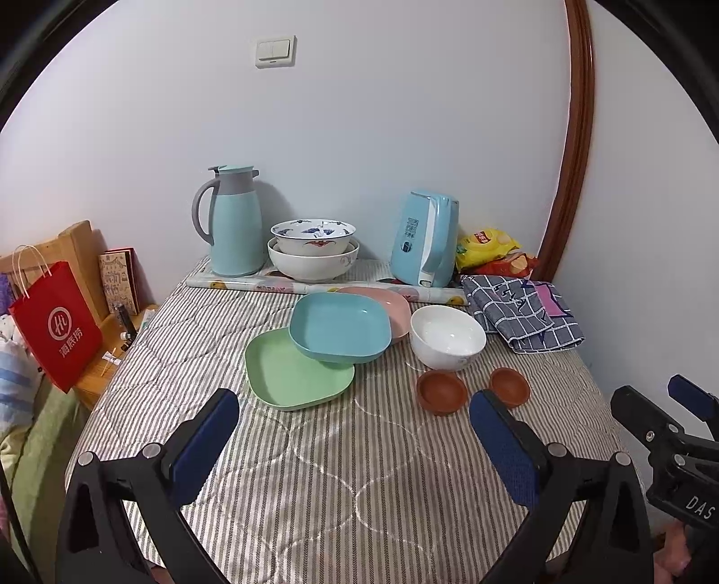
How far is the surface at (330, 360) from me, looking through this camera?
34.8 cm.

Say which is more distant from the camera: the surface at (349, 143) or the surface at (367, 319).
The surface at (349, 143).

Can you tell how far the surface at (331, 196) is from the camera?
61.5 cm.

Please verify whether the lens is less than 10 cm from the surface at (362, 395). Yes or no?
No.

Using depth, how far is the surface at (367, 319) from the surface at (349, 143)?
41.4 cm.

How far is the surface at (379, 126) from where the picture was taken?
52.4 cm.

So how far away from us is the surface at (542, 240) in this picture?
68.6 cm.

